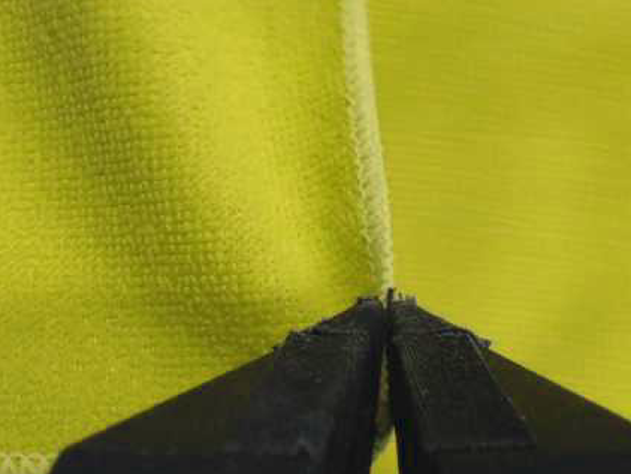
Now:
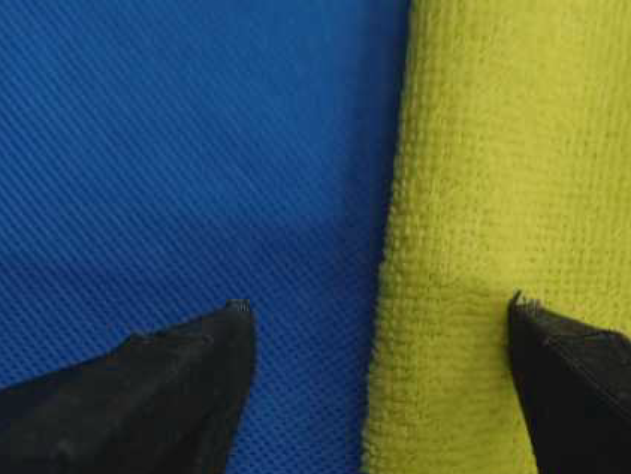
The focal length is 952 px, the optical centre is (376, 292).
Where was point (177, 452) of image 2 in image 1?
on the gripper
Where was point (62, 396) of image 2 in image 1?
on the gripper
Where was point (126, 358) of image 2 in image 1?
on the gripper
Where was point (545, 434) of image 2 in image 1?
on the gripper
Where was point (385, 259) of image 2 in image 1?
moved
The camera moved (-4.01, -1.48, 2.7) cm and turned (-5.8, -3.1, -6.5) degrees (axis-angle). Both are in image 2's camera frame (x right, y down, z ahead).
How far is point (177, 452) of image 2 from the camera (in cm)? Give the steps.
Match in image 1: it moves with the camera, so can't triangulate
Estimated depth: about 13.8 cm
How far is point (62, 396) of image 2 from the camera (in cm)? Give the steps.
Match in image 1: it moves with the camera, so can't triangulate
Estimated depth: about 10.9 cm
